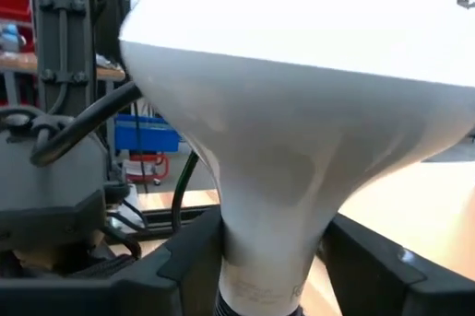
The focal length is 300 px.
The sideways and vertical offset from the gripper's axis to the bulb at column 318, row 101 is zero centimetres to the right and five centimetres up.
